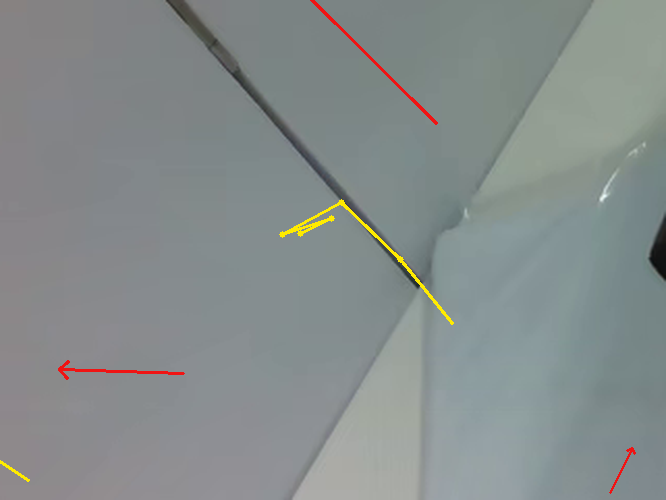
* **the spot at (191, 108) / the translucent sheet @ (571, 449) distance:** 0.15 meters
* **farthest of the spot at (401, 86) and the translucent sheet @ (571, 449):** The spot at (401, 86)
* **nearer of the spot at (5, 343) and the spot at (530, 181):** The spot at (5, 343)
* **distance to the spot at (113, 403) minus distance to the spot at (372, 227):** -0.06 meters
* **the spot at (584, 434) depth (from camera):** 0.37 meters
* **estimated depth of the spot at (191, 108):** 0.37 meters
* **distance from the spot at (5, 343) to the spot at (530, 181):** 0.20 meters
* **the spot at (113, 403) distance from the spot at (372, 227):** 0.11 meters
